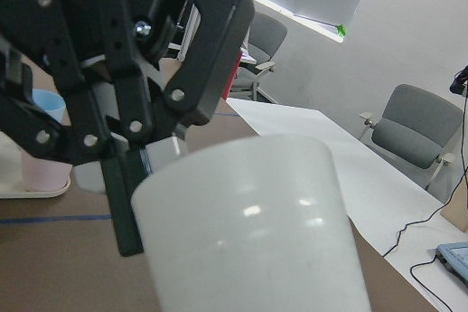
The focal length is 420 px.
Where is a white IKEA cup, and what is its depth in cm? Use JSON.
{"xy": [251, 252], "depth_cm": 11.3}
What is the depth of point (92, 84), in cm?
17.6
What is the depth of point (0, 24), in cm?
18.4
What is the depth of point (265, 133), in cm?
138.8
